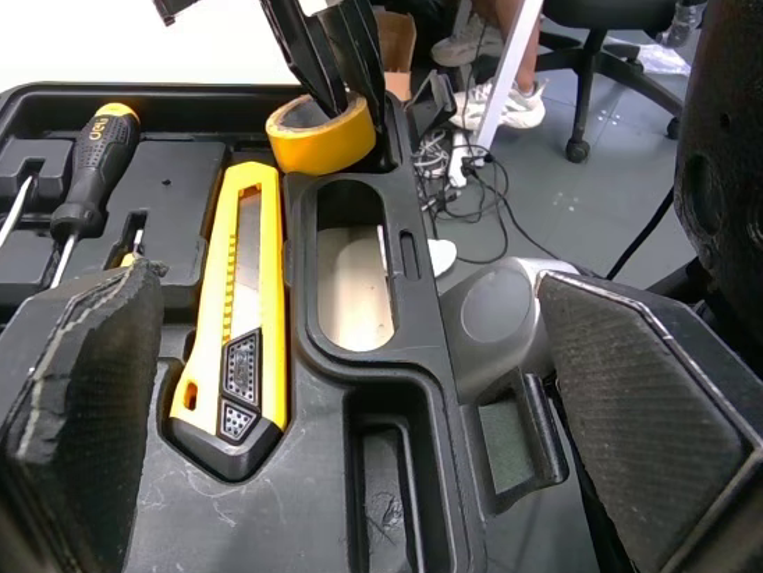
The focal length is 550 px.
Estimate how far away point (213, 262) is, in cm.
20.0
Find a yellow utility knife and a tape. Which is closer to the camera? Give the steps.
Yellow utility knife: pixel (229, 400), depth ≈ 16.3 cm
Tape: pixel (312, 142), depth ≈ 21.9 cm
Depths: 16.3 < 21.9
Answer: yellow utility knife
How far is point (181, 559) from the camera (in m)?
0.138
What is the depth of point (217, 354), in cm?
17.4
